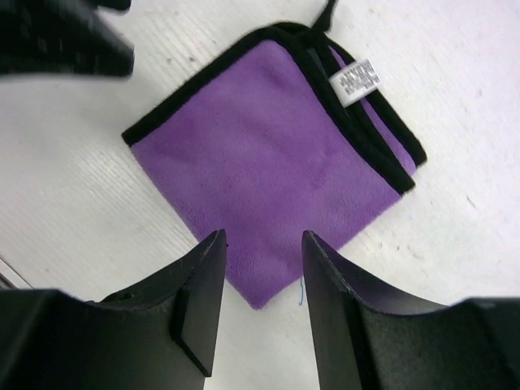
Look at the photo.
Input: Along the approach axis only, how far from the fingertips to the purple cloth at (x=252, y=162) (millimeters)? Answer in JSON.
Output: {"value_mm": 74}
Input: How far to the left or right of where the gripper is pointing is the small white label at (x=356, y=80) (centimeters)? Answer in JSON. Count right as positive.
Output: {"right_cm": 5.9}
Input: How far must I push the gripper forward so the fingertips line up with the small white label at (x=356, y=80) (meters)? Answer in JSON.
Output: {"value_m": 0.108}
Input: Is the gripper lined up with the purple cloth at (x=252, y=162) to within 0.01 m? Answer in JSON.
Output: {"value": false}
